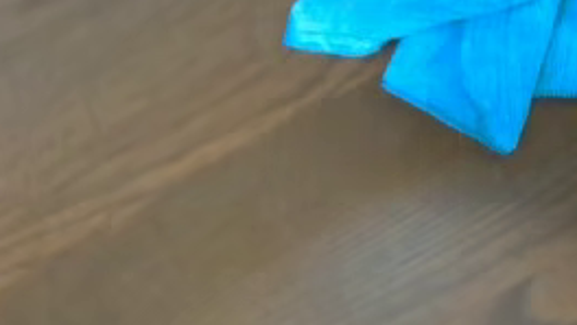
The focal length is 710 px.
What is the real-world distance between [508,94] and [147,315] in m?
0.270

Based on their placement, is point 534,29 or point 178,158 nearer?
point 534,29

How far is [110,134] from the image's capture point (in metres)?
0.551

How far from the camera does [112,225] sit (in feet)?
1.683

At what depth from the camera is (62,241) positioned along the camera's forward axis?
52.3 centimetres

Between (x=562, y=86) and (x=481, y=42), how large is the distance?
5.8 centimetres

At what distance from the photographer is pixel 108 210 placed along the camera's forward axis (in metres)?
0.520

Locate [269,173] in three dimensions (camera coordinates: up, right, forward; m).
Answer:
(-0.008, -0.011, 0.487)

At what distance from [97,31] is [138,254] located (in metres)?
0.204

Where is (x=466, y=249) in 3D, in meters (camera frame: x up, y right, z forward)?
(-0.052, 0.107, 0.413)

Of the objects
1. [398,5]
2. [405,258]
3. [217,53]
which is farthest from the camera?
[217,53]

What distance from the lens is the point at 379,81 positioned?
489 millimetres

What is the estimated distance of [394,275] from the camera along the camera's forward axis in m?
0.422

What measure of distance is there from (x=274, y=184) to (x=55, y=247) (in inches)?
6.53

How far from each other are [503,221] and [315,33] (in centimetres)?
19.5

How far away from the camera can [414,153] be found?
0.455 metres

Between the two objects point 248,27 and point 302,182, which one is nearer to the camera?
point 302,182

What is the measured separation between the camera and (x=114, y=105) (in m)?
0.563

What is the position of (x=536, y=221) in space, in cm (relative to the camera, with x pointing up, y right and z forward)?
(-3.4, 14.7, 40.6)

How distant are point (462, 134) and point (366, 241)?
9.2 cm

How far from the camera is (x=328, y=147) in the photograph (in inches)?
18.88

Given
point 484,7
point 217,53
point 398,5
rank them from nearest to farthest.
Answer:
point 484,7 → point 398,5 → point 217,53

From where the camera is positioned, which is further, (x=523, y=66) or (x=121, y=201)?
(x=121, y=201)
